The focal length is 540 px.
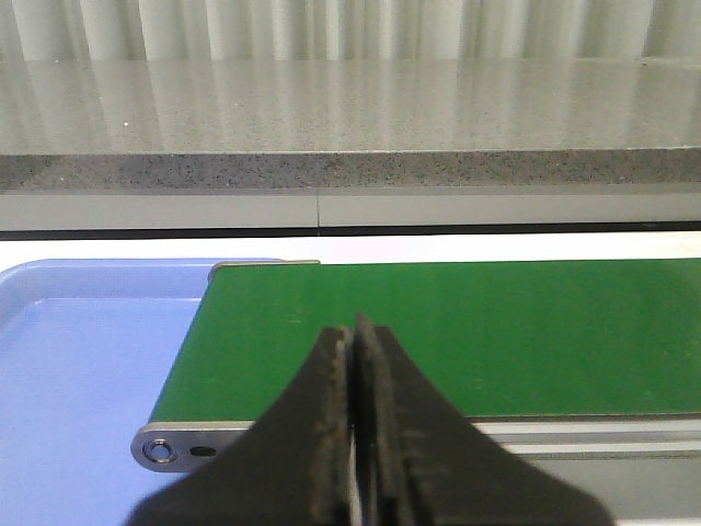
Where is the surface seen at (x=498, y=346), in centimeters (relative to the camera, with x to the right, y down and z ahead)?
(8.3, 6.1, 30.3)

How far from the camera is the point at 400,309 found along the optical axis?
33.7cm

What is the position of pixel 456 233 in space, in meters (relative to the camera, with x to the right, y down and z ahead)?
(0.114, -0.005, 0.586)

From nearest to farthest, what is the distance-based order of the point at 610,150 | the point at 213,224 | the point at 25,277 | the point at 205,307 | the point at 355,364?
1. the point at 355,364
2. the point at 205,307
3. the point at 25,277
4. the point at 610,150
5. the point at 213,224

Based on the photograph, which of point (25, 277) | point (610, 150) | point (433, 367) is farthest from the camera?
point (610, 150)

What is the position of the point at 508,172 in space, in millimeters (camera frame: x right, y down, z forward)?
(161, -67, 550)

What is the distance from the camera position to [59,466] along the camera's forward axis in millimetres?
317

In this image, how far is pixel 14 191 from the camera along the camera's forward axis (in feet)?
1.837

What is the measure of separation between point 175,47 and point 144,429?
886 millimetres

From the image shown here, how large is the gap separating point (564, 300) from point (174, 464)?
245 millimetres

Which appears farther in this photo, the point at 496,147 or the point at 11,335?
the point at 496,147

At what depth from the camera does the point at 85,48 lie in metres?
1.002

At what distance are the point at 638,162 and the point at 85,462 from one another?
1.773 ft

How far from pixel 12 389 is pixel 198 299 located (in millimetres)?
148

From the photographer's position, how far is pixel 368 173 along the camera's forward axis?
55.1 centimetres

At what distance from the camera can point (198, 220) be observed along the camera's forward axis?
586mm

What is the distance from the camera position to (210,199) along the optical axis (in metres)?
0.572

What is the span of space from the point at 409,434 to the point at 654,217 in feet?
2.004

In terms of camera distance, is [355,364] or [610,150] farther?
[610,150]

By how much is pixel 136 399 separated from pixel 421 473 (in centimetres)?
34.4

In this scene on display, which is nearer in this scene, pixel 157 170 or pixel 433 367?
pixel 433 367

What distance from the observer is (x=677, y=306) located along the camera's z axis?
33.5 centimetres

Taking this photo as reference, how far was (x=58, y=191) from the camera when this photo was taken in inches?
22.08
